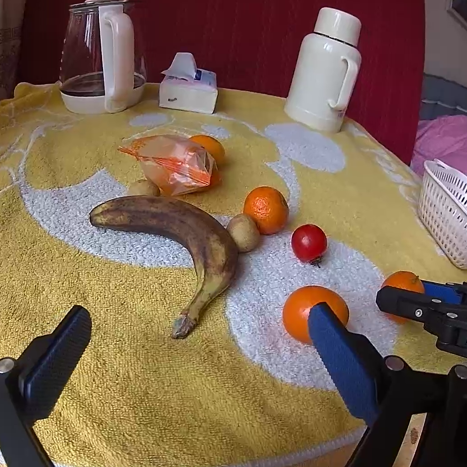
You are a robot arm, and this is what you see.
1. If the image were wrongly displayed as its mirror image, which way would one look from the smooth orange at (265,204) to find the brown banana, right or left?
right
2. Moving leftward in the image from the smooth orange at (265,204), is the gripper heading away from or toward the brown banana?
toward
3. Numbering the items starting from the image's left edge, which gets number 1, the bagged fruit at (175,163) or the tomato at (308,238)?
the bagged fruit
